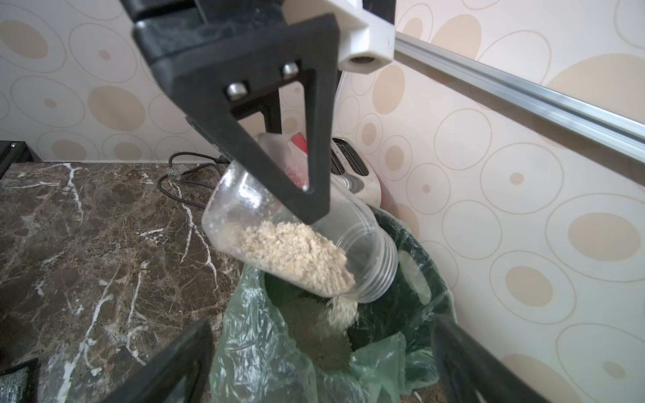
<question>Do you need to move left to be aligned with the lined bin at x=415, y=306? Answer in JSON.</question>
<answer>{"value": false}</answer>
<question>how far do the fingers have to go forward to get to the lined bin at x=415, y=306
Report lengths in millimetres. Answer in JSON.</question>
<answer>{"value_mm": 120}</answer>
